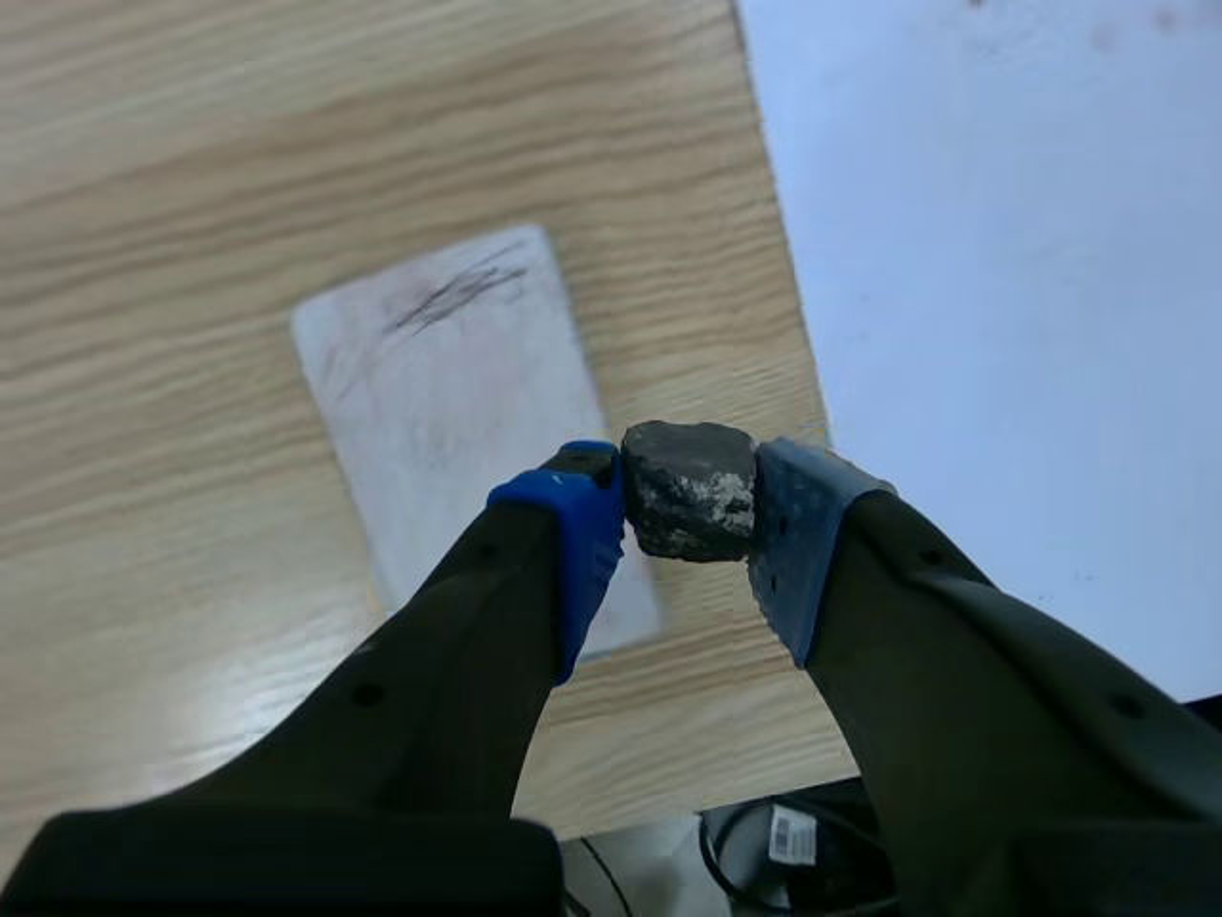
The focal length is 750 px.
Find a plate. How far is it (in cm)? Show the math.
Position in the image: (459, 404)
Edge pixels: (337, 456), (589, 371)
Apparent span = sqrt((589 - 337)^2 + (456 - 371)^2) = 266 px
True span: about 6.2 cm
Depth = focal length * true span / apparent span = 750 * 6.2 / 266 = 17.5 cm
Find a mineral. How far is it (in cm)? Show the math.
Position in the image: (692, 490)
Edge pixels: (684, 560), (689, 424)
Apparent span = sqrt((689 - 684)^2 + (560 - 424)^2) = 136 px
True span: about 2.5 cm
Depth = focal length * true span / apparent span = 750 * 2.5 / 136 = 13.8 cm
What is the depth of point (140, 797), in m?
0.209
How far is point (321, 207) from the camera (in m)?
0.171
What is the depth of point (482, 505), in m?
0.176
